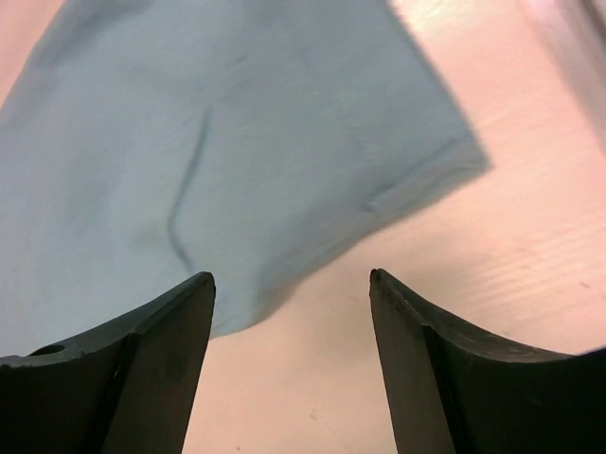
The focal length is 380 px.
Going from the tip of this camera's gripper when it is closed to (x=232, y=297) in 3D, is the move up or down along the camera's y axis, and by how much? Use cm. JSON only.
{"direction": "down", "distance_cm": 2.9}

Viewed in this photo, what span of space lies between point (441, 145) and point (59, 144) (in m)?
0.284

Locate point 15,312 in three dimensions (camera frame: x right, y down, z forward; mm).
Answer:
(-287, 82, 367)

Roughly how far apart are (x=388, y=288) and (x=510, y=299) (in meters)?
0.112

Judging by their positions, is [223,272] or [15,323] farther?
[15,323]

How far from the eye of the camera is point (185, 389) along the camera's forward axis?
112mm

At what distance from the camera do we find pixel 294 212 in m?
0.228

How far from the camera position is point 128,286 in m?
0.305

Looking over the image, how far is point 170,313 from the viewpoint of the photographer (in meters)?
0.101

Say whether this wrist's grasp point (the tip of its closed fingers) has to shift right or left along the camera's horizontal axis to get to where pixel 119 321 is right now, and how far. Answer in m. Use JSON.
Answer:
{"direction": "left", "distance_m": 0.042}

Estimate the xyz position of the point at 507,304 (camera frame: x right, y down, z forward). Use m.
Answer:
(0.106, 0.039, 0.195)

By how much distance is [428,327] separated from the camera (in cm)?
8.6

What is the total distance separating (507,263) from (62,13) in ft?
1.070

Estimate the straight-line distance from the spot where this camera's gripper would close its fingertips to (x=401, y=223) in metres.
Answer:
0.084

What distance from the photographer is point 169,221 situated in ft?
0.884

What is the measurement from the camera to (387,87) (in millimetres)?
189

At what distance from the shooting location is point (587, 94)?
0.524 feet

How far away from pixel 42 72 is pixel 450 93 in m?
0.291

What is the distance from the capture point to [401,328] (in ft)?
0.330

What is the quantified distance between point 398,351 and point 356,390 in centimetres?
16.0

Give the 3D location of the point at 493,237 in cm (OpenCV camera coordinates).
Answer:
(9.6, 0.4, 18.9)

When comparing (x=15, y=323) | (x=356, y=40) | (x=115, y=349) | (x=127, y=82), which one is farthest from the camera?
(x=15, y=323)

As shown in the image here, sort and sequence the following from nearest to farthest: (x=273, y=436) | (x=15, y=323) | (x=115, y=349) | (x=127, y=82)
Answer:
(x=115, y=349) → (x=127, y=82) → (x=273, y=436) → (x=15, y=323)

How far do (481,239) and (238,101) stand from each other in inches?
6.20

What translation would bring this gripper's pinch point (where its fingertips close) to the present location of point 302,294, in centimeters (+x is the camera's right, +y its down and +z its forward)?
(0.4, 2.3, 9.3)

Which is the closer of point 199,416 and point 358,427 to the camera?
point 358,427
